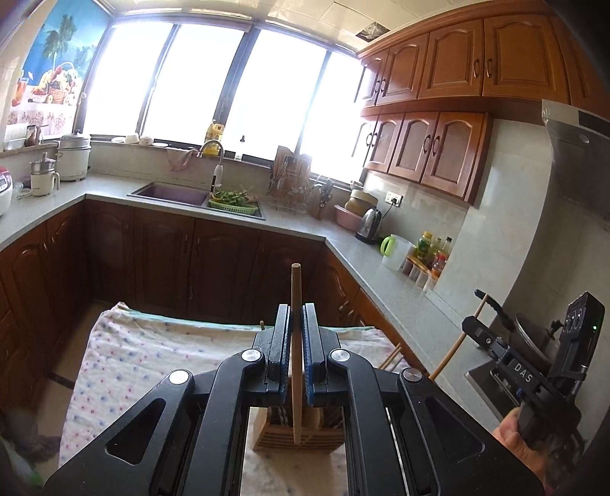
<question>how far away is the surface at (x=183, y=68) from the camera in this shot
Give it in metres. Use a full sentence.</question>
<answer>As far as I can tell, the surface at (x=183, y=68) is 1.3 m from the camera.</answer>
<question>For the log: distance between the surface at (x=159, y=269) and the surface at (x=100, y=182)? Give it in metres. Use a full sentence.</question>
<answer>The estimated distance from the surface at (x=100, y=182) to the surface at (x=159, y=269) is 0.8 m.</answer>
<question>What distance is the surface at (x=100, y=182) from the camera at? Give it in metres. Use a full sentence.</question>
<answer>As far as I can tell, the surface at (x=100, y=182) is 1.1 m from the camera.</answer>
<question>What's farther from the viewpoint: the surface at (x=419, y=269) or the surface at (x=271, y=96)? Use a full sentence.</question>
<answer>Measured from the camera, the farther of the surface at (x=419, y=269) and the surface at (x=271, y=96) is the surface at (x=271, y=96).</answer>
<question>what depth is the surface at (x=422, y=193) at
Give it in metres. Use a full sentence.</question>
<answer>The surface at (x=422, y=193) is at a depth of 1.3 m.</answer>
